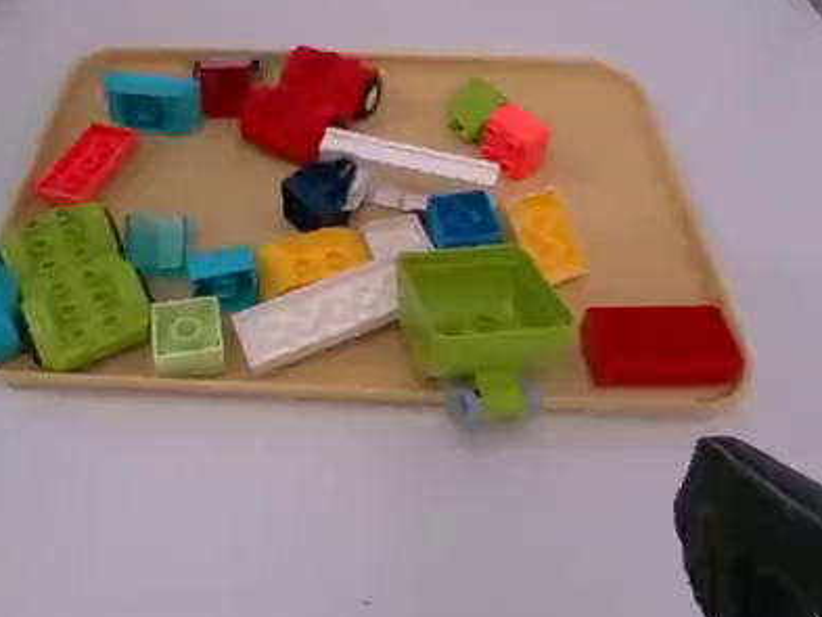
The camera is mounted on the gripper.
the dark red block at (659, 344) grip opening - 4 centimeters
physical length of the dark red block at (659, 344) - 7 centimeters
